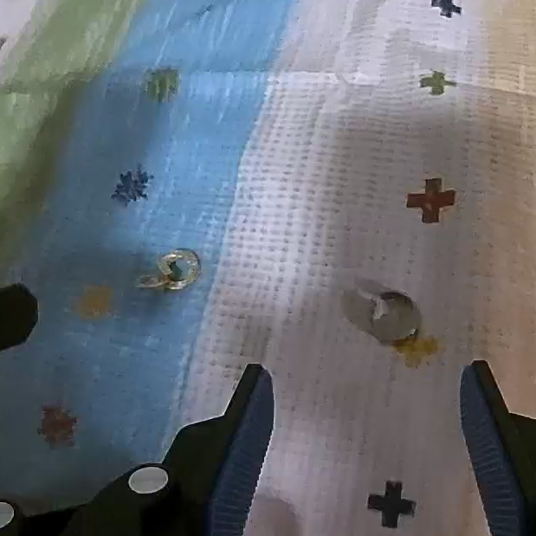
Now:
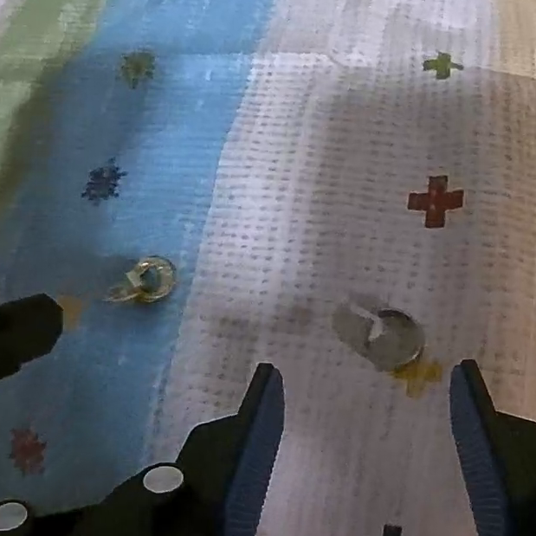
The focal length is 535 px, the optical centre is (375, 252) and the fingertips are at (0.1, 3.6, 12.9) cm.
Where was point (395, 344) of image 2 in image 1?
[395, 322]
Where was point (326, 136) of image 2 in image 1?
[334, 144]
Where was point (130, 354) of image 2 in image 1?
[158, 335]
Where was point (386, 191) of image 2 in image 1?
[387, 191]
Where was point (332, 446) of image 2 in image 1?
[339, 412]
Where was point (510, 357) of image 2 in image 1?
[495, 332]
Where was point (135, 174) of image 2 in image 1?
[161, 178]
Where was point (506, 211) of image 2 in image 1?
[492, 208]
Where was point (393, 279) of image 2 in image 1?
[393, 266]
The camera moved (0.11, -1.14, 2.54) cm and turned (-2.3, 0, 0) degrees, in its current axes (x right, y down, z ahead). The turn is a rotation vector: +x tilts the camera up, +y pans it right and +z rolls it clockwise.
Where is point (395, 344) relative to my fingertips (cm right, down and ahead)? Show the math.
In image 1: (395, 322)
Lens distortion: small
Without the rotation = (395, 322) rotated by (2.3, 0, 0) degrees = (395, 300)
Shift in y = 300 - 344 = -44 px
Pixels from centre = 300 - 252 = 48 px
Depth = (focal length × move down - pixels from centre × move ahead) / shift = (535 × (-1.14) - 48 × 2.54) / (-44) = (-609.9 - 121.92) / (-44) = -731.82 / (-44) = 16.6 cm
Right of the camera = (x - centre x) × depth / focal length = (395 - 375) × 16.6 / 535 = 0.6 cm
Down from the camera = (y - centre y) × depth / focal length = (344 - 252) × 16.6 / 535 = 2.9 cm
From the fingertips = (right, down, depth) - fingertips = (0.6, 2.9, 16.6) - (0.1, 3.6, 12.9) = (0.5, -0.7, 3.7) cm
Between the fingers? no
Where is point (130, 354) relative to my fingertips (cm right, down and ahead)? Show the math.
In image 1: (158, 335)
Lens distortion: too large to triangulate
Estimated depth ≈ 17.6 cm
Right of the camera ≈ -8.8 cm
Down from the camera ≈ 3.7 cm
From the fingertips = (right, down, depth) - fingertips = (-8.8, 3.7, 17.6) - (0.1, 3.6, 12.9) = (-8.9, 0.1, 4.7) cm
Between the fingers? no
